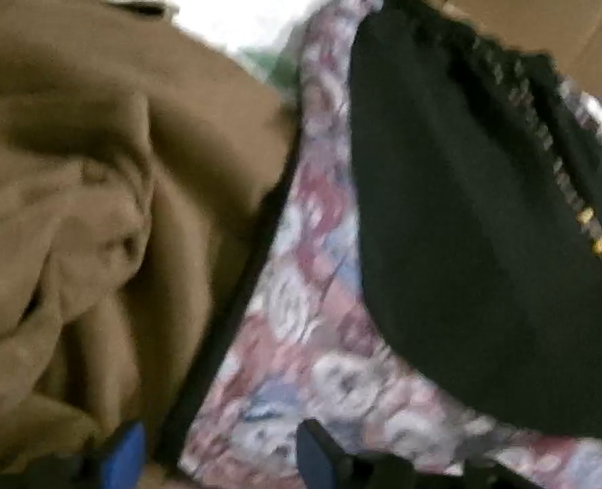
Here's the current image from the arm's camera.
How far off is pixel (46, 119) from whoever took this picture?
21.1 centimetres
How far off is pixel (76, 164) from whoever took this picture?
20.3 centimetres
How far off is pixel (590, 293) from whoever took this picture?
36.1 centimetres
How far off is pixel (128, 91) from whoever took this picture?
21.3 centimetres
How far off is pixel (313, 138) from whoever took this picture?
25.9 centimetres
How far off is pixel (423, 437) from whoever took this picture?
23.6 centimetres
